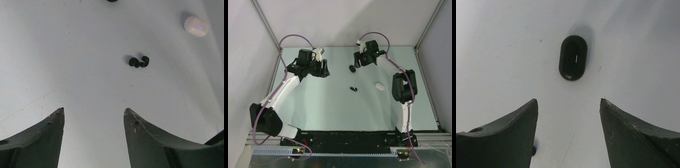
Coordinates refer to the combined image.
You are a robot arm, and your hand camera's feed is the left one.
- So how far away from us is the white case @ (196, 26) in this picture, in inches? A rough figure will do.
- about 16 in
